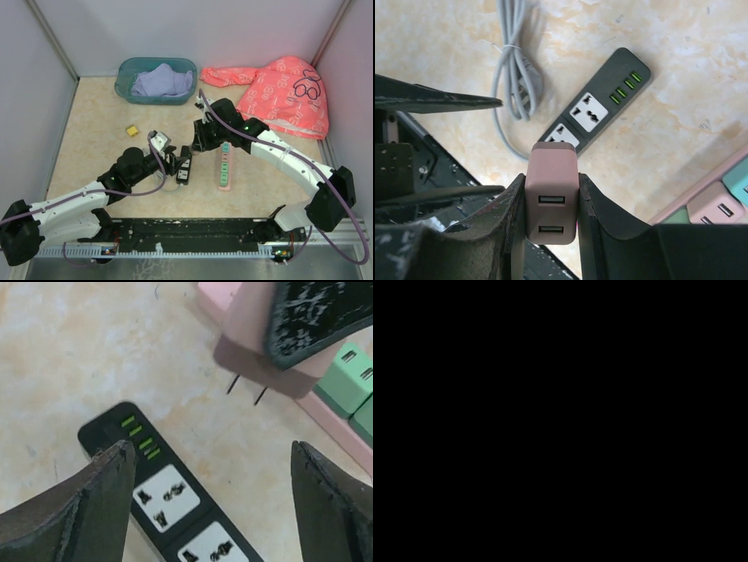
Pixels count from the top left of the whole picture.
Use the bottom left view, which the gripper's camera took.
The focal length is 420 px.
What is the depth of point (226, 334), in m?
0.15
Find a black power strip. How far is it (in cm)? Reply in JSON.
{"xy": [182, 504], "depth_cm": 27.7}
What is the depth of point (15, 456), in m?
0.31
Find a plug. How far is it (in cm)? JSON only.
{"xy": [269, 376], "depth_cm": 15.5}
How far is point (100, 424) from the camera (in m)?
0.30
